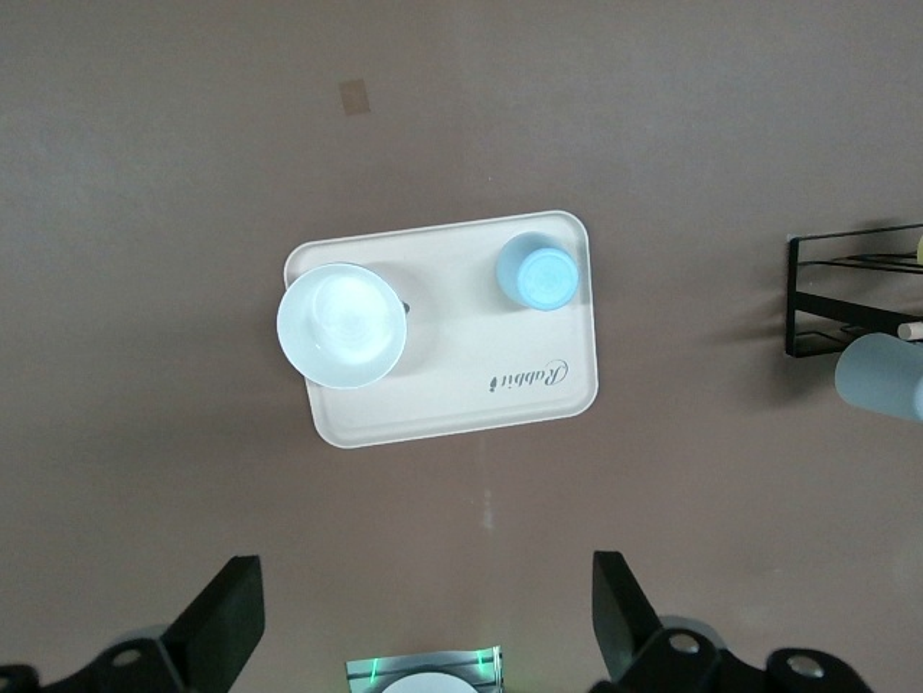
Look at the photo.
<question>What forward advance puts the fingertips level with the light blue cup located at 537,273?</question>
<answer>About 0.335 meters.</answer>
<question>right of the claw: the light blue cup located at 537,273?</question>
<answer>Yes.</answer>
<question>What's the along-axis gap between the gripper tips and the white tray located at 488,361?</question>
<answer>About 0.438 meters.</answer>
